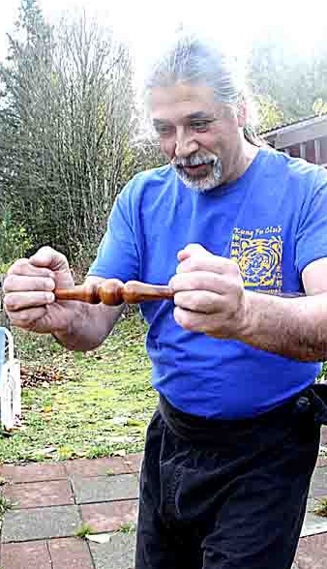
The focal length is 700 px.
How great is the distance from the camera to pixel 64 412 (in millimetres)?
6777

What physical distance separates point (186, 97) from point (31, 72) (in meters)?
16.7

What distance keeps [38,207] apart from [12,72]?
16.1 ft

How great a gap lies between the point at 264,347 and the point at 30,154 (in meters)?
16.7

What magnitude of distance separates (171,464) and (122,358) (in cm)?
821

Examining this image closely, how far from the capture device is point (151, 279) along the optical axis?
1.93 m

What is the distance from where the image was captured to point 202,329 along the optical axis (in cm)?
125

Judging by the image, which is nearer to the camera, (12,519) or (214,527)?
(214,527)

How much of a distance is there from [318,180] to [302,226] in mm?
138

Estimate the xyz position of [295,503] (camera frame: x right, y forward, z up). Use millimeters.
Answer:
(335, 1759, -557)

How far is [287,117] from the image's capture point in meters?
22.7

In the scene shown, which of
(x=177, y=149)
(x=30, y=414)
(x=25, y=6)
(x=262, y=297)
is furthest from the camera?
(x=25, y=6)

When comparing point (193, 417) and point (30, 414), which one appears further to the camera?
point (30, 414)

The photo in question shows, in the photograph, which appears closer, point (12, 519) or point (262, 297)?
point (262, 297)

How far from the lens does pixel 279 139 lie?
936 centimetres

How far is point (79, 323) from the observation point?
188cm

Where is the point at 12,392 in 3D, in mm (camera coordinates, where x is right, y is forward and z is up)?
(-1369, 6334, -976)

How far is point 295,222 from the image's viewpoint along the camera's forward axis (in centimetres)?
172

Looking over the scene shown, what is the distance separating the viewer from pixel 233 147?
178 cm

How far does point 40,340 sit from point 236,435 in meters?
9.28

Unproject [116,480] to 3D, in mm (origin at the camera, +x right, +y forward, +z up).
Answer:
(-317, 4699, -1322)

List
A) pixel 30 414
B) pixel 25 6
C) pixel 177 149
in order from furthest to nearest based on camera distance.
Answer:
pixel 25 6, pixel 30 414, pixel 177 149

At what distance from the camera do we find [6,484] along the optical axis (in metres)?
4.64
